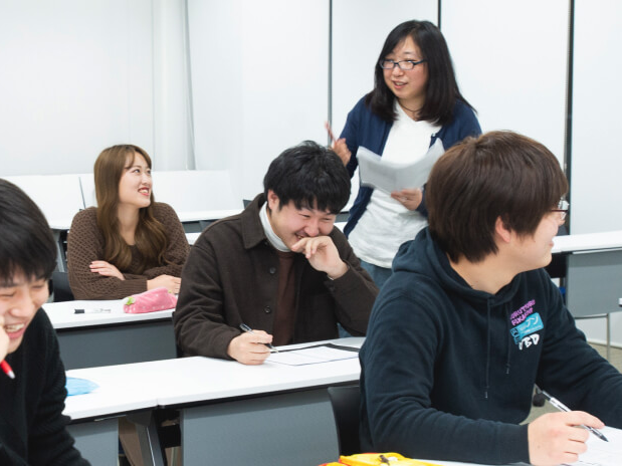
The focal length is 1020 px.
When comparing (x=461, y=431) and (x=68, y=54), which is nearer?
(x=461, y=431)

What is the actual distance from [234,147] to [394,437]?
7482mm

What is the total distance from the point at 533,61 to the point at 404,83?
12.0ft

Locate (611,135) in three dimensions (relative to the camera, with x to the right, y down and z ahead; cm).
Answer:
(168, -56, 614)

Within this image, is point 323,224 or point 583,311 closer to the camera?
point 323,224

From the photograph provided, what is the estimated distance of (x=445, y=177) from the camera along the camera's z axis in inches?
68.3

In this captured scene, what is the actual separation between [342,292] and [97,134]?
23.1ft

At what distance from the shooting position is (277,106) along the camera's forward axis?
8591 millimetres

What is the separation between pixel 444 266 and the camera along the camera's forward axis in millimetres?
1768

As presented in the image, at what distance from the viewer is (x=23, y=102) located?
29.3 ft

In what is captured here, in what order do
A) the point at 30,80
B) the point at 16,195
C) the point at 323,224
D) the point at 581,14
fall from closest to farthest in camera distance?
the point at 16,195
the point at 323,224
the point at 581,14
the point at 30,80

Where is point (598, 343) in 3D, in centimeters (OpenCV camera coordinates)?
(165, 65, 626)

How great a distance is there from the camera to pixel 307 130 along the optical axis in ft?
27.7

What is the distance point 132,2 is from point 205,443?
7.83 metres

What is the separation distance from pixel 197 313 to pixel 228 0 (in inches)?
263

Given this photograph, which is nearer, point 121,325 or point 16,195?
point 16,195

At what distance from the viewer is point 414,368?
1.69 meters

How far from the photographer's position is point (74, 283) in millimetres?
3690

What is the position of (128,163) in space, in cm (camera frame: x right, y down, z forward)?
(-67, -26, 370)

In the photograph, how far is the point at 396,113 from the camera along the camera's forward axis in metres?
3.19

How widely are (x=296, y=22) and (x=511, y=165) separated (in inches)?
273

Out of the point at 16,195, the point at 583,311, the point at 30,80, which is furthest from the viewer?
the point at 30,80

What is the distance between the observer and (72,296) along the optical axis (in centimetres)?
382
